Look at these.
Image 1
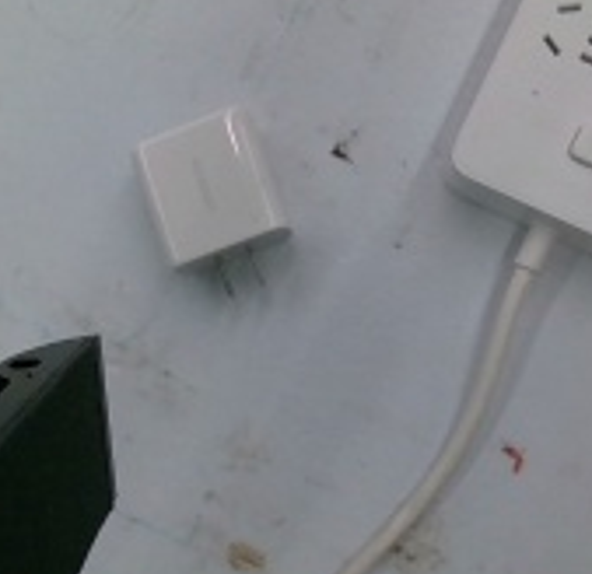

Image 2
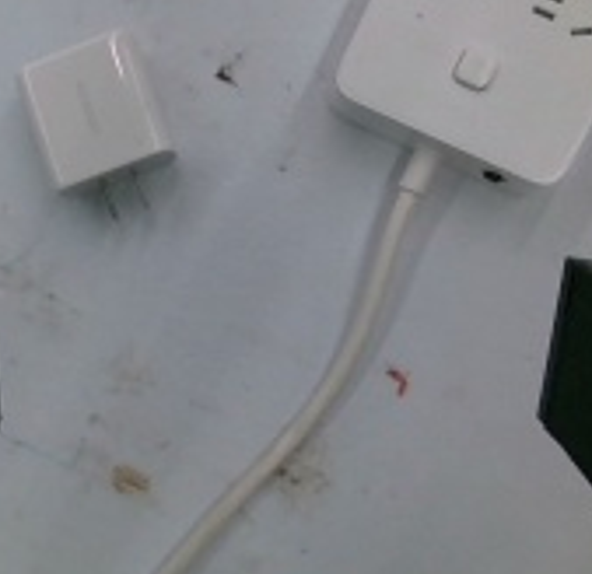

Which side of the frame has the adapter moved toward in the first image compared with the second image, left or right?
Right
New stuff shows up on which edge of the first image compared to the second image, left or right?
Left
